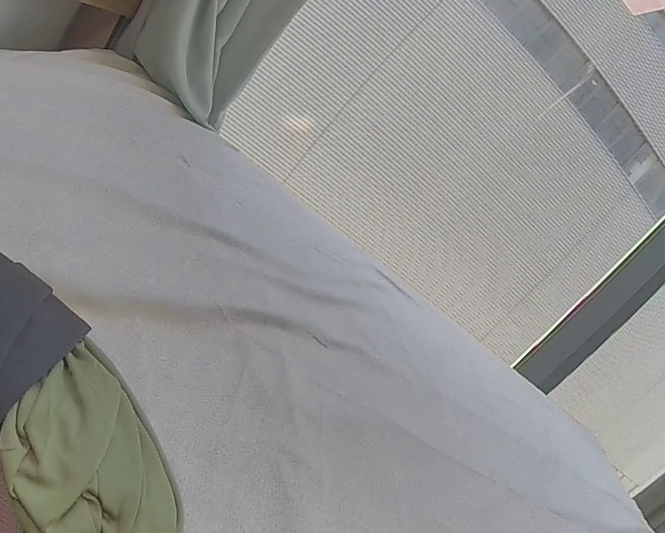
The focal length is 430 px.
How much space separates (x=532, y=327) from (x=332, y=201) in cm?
81.7

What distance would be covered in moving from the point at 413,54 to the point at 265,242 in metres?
0.744

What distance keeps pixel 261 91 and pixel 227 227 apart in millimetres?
638

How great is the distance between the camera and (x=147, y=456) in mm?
236

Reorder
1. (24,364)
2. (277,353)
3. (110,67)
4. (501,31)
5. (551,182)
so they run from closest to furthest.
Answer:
(24,364) < (277,353) < (110,67) < (501,31) < (551,182)

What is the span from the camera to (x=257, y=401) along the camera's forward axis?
1.252 feet

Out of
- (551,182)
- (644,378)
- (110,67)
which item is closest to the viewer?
(110,67)

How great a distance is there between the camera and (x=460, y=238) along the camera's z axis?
50.91 inches

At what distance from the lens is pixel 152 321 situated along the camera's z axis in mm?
374

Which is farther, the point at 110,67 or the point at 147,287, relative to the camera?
the point at 110,67

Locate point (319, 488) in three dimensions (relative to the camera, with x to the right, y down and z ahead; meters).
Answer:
(-0.016, 0.185, 0.337)

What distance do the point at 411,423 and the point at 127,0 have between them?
1061 millimetres

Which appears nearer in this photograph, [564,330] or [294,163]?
[294,163]

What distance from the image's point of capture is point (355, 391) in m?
0.509

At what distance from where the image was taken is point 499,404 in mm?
877

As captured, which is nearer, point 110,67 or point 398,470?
point 398,470

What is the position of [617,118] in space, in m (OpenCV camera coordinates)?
(0.859, -0.499, 1.154)

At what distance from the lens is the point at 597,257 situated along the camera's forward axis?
1.312 meters

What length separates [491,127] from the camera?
1.182 meters

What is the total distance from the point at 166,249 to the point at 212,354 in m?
0.148

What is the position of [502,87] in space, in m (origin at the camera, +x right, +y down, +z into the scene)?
(0.460, -0.522, 1.143)

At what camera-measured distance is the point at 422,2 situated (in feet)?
3.505

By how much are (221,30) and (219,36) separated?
0.54 inches
